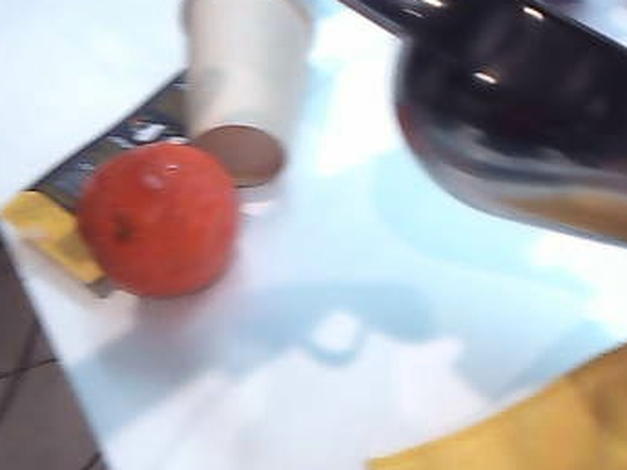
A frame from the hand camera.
point (82, 217) z distance from camera: 39.9 cm
point (0, 323) depth estimate: 160.4 cm
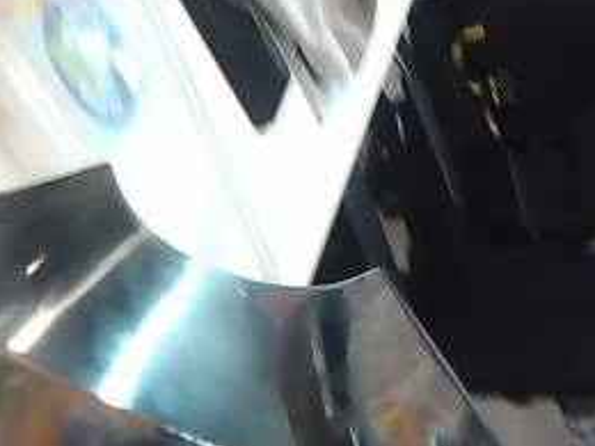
point (124, 147) z distance from camera: 43.2 cm
point (477, 56) depth estimate: 277.0 cm
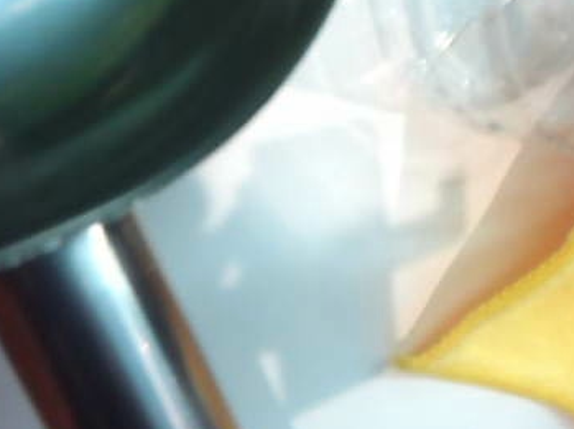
point (78, 393) z distance from camera: 7.8 cm
point (379, 35) depth estimate: 15.5 cm
